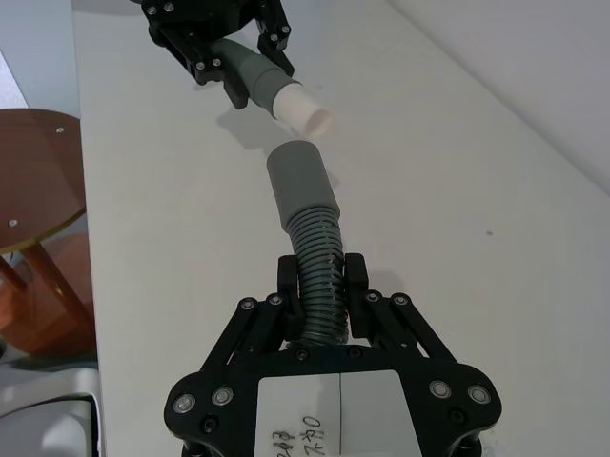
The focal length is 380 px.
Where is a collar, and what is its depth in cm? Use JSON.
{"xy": [297, 182], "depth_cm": 17.7}
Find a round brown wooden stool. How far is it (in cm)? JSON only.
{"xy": [33, 175], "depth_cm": 72.3}
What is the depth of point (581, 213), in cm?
32.7
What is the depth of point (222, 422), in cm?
10.1
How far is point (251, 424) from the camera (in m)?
0.10
